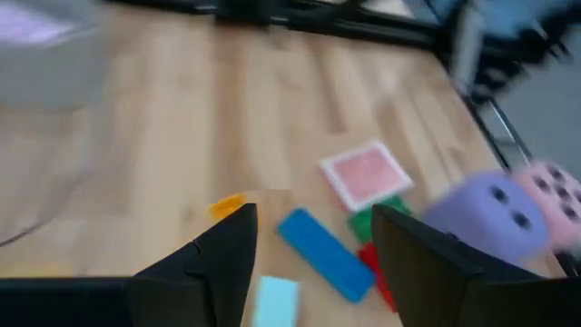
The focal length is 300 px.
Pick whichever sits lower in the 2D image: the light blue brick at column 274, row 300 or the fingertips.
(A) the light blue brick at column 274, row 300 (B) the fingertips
A
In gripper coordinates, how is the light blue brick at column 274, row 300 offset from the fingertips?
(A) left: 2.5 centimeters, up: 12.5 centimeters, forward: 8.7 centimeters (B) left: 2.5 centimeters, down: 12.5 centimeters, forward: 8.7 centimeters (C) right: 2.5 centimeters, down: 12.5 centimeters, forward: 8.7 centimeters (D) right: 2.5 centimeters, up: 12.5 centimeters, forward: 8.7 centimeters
B
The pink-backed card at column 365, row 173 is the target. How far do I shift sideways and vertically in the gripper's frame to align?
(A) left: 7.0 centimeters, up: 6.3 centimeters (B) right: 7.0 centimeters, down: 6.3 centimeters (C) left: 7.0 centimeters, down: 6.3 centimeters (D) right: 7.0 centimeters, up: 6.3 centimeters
B
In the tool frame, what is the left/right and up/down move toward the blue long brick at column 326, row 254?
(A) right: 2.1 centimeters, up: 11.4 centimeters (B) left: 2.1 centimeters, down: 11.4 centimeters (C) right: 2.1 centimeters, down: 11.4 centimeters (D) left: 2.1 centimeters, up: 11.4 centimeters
C
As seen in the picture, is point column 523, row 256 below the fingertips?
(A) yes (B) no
A
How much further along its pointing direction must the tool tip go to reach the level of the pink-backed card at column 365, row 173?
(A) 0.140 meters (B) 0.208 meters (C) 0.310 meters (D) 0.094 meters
B
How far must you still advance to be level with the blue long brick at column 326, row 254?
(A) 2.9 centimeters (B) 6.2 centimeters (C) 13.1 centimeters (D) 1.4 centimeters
C
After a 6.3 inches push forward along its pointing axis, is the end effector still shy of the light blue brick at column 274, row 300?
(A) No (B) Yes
A
